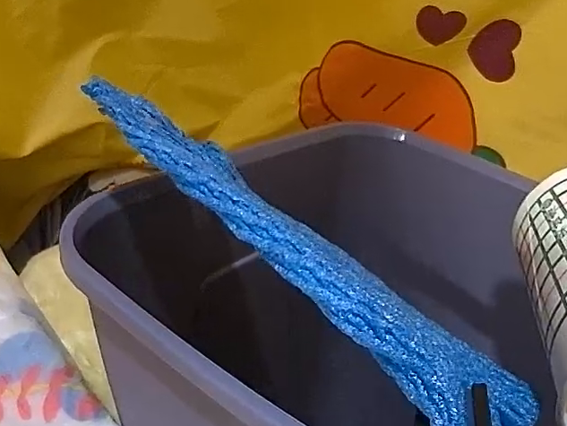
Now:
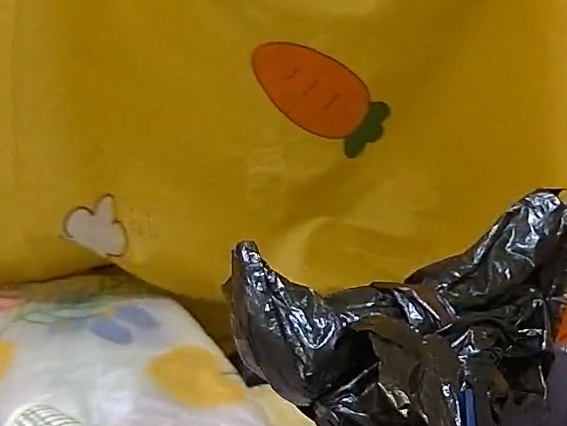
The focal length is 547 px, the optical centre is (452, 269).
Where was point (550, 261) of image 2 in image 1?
moved
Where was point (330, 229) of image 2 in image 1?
[119, 46]
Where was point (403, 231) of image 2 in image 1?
[208, 36]
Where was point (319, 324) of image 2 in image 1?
moved
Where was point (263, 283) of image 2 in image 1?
moved
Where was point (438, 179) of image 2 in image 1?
out of view
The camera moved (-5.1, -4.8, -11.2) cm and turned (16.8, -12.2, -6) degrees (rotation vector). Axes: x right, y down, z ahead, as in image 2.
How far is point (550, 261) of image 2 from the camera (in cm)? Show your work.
In image 1: it moved, so can't triangulate
Estimated depth ~ 18.9 cm
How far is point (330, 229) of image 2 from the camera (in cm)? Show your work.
In image 1: (119, 46)
Lens distortion: too large to triangulate
Estimated depth ~ 59.3 cm
